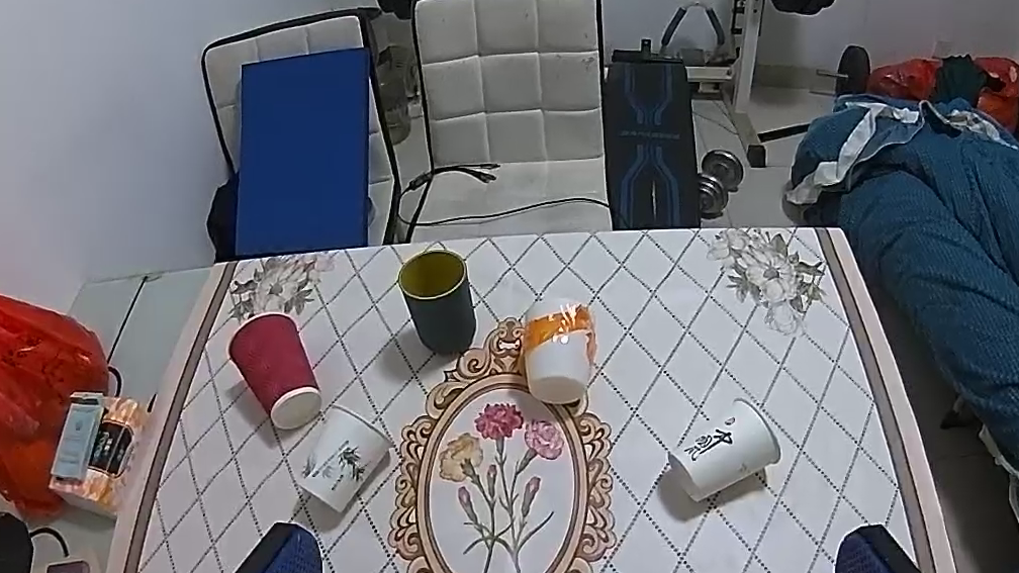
Operator: If the image were flipped horizontally, which would be further left, the white floral cup located at (346, 457) or the orange-and-white cup located at (559, 347)?
Robot: the orange-and-white cup
Operator: If this photo were mirrored by mistake, on which side of the white floral cup located at (346, 457) would the orange-and-white cup located at (559, 347) appear, right or left?
Robot: left
Operator: Turn the image a quarter turn counterclockwise. Which of the orange-and-white cup located at (559, 347) or the white floral cup located at (346, 457) would then be further right?
Robot: the white floral cup
